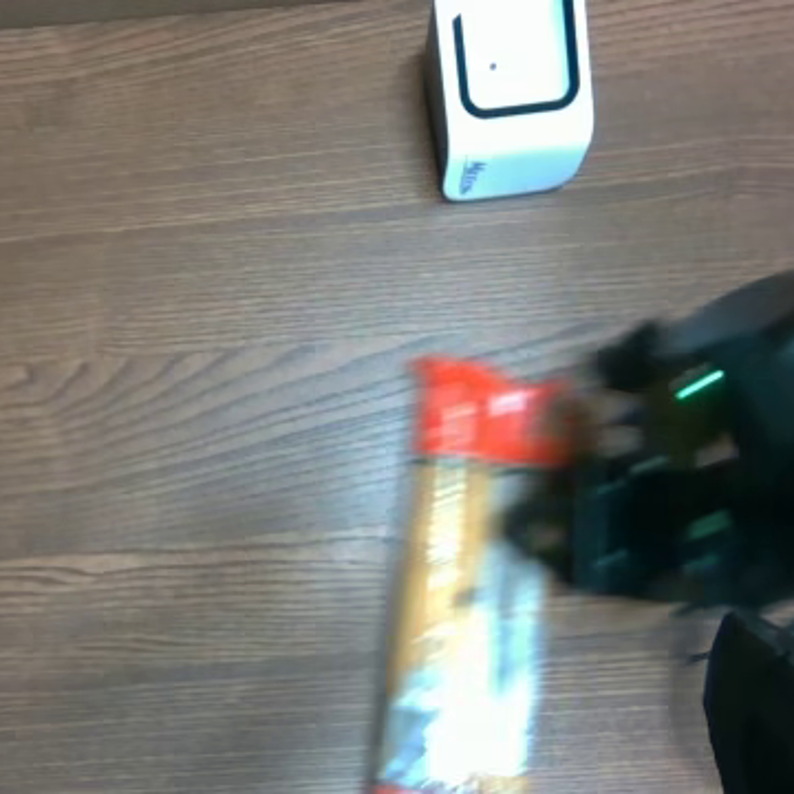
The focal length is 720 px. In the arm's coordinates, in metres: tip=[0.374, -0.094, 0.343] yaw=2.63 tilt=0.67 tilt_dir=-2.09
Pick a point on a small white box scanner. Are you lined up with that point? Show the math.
Small white box scanner: pixel (508, 45)
Going straight down, the gripper lands at: (312, 579)
Error right in the image ~ 0.113 m
Error up in the image ~ 0.313 m
Image right, in the arm's axes = (cos(yaw), sin(yaw)) = (cos(2.63), sin(2.63)) = (-0.872, 0.490)
Image up, in the arm's axes = (-sin(yaw), cos(yaw)) = (-0.490, -0.872)
Move = error right * image right + error up * image up = 0.113 * (-0.872, 0.490) + 0.313 * (-0.490, -0.872) = (-0.252, -0.218) m
Target = tip + move = (0.374, -0.094) + (-0.252, -0.218) = (0.122, -0.312) m
Length of the move = sqrt((-0.252)**2 + (-0.218)**2) = 0.333 m
Lined up (within 0.02 m)? 0.333 >= 0.02, so no
